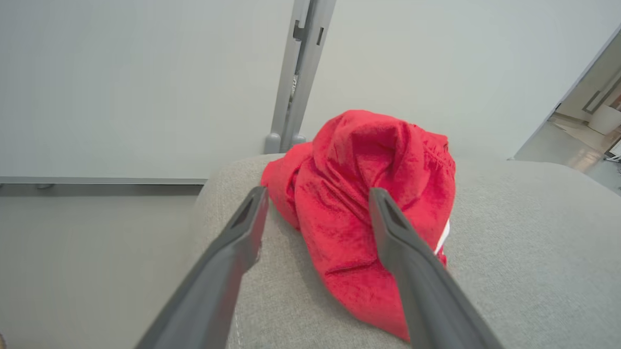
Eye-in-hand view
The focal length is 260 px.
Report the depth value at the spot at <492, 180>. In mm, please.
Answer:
456 mm.
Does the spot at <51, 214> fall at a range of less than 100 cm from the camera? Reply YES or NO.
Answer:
YES.
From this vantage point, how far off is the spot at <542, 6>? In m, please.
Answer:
0.61 m.
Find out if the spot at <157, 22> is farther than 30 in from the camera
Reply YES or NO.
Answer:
NO.
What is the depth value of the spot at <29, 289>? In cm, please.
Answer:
45 cm.
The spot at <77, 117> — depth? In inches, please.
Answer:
20 in.
